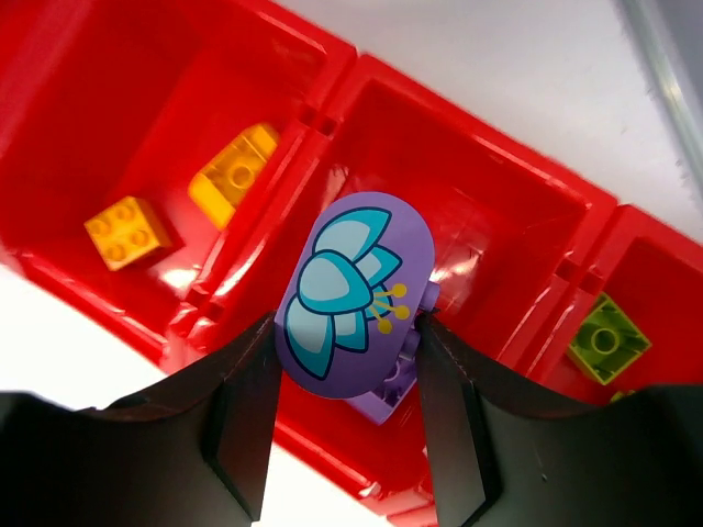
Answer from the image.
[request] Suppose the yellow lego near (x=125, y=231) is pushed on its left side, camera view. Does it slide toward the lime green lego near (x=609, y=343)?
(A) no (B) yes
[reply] B
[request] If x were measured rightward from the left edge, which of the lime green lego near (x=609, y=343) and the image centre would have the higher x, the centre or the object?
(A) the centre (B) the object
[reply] B
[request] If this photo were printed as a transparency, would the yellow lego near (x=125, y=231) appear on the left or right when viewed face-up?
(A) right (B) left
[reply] B
